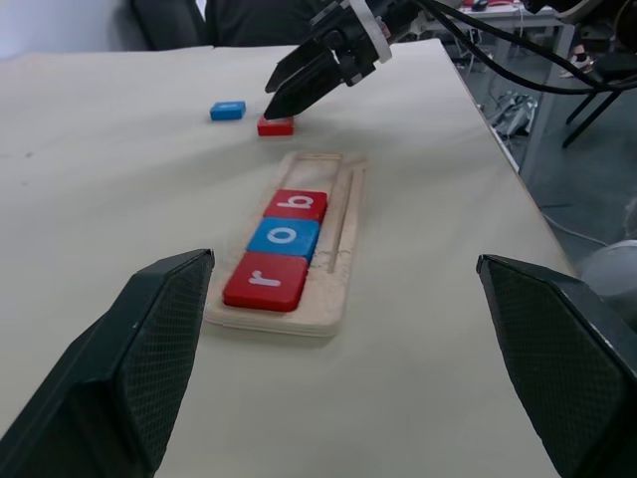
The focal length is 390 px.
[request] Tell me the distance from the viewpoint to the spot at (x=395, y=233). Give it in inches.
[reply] 8.4 inches.
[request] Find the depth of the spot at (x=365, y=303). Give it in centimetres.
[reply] That's 17.7 centimetres.
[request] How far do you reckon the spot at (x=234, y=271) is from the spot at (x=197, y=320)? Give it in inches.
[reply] Roughly 3.1 inches in a straight line.
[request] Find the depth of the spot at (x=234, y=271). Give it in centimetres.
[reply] 16.8 centimetres from the camera.
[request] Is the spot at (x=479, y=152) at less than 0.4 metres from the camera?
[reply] Yes.
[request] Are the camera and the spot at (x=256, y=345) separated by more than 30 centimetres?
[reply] No.
